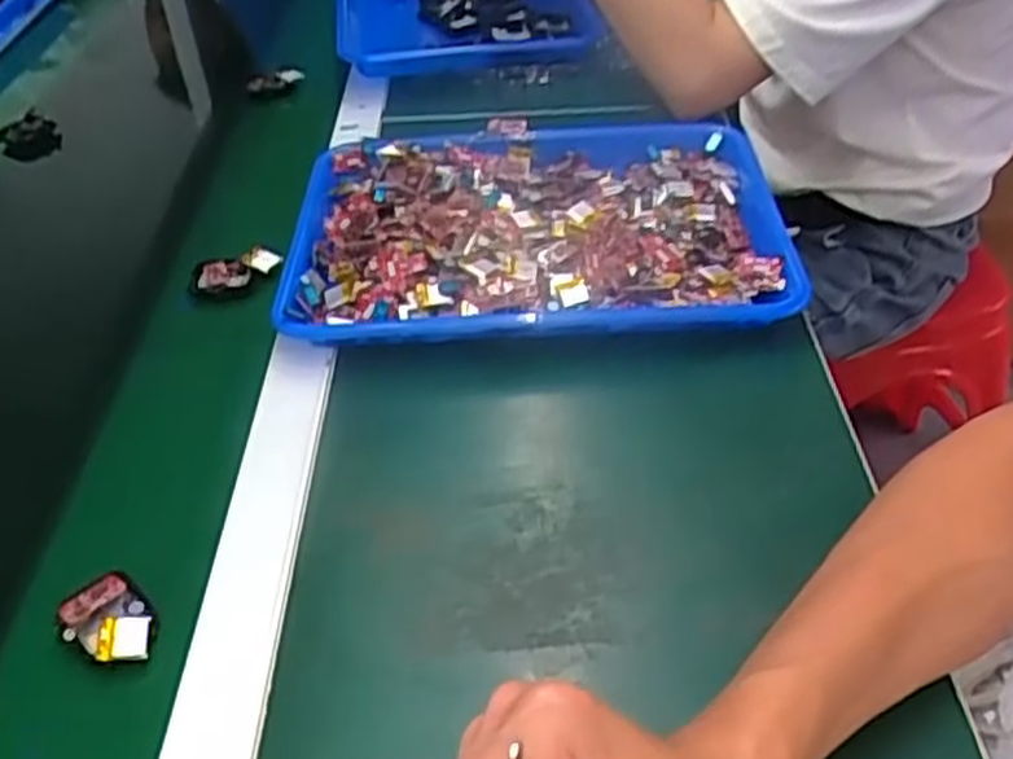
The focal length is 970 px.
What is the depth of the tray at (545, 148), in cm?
68.5
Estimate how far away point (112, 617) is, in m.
0.450
